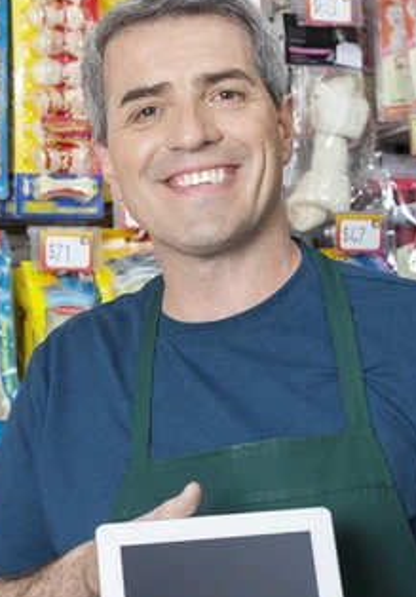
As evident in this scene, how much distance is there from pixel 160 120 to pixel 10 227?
142cm

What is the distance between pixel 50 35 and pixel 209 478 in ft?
4.76

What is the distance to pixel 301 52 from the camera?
3176 millimetres

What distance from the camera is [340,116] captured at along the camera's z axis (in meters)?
3.16

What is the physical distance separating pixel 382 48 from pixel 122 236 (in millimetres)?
668

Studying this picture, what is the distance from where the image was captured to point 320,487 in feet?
5.67

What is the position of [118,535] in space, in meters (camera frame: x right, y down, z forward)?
(-0.08, 0.21, 1.46)

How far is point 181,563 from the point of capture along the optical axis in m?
1.47

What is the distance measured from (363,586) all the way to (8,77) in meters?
1.57

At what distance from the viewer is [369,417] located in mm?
1725

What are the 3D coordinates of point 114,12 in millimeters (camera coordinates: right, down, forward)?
(-108, -332, 1926)

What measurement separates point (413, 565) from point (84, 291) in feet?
4.49

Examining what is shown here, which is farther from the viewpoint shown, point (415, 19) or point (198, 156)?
point (415, 19)

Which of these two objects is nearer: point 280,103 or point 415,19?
point 280,103

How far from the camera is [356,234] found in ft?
10.4

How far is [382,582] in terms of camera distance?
67.6 inches

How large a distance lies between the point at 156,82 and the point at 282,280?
0.26m

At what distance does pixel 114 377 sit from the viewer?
6.15 feet

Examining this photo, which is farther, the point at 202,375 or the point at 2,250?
the point at 2,250

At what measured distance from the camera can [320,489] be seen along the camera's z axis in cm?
173

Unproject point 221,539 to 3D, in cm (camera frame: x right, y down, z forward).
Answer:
(1, 22, 148)
